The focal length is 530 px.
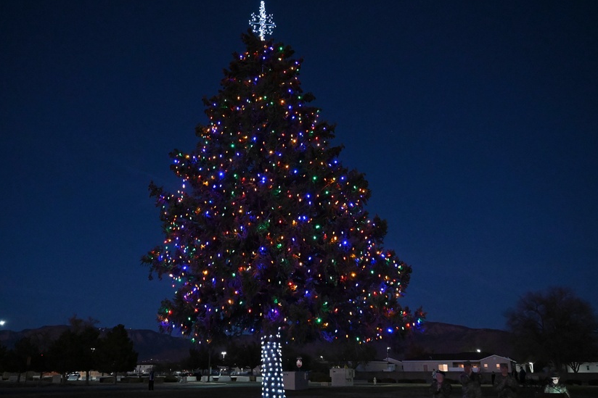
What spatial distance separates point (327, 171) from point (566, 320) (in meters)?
54.7

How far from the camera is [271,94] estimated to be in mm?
18313

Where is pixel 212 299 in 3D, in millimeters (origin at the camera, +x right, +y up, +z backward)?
(-2843, -3302, -17337)

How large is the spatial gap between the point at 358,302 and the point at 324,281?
4.39 ft

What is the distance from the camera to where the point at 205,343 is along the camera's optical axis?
17.8m

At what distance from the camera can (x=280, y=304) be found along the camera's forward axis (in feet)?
52.6

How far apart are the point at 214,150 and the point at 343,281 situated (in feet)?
20.9

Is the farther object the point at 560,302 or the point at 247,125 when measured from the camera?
the point at 560,302

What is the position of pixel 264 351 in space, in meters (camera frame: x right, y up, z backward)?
(-1.16, -5.11, -17.77)

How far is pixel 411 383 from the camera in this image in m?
59.7

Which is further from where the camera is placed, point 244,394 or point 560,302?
point 560,302

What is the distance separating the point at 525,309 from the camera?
63.5m

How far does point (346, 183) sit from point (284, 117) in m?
3.18

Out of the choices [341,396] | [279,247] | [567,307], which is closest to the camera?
[279,247]

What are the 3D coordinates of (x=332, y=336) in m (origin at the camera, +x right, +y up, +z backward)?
(1.14, -4.67, -18.02)

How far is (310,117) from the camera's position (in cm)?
1917

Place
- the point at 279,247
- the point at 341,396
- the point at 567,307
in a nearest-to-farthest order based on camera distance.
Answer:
the point at 279,247
the point at 341,396
the point at 567,307

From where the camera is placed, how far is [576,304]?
61.6 meters

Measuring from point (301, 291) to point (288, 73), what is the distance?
7.78 metres

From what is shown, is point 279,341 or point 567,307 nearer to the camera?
point 279,341

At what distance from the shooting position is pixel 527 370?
65.3m

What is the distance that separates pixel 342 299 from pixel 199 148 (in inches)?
289

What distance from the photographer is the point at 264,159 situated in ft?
59.9
